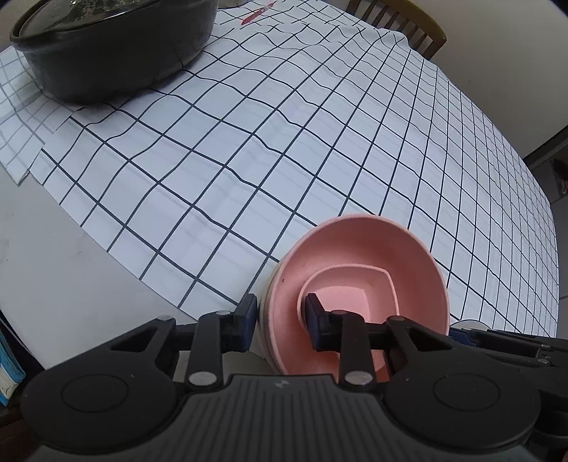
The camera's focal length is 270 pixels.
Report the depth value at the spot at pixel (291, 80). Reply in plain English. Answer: About 295 mm from the camera.
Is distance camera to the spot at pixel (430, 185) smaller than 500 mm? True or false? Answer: true
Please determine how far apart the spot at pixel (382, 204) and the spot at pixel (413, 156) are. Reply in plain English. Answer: About 108 mm.
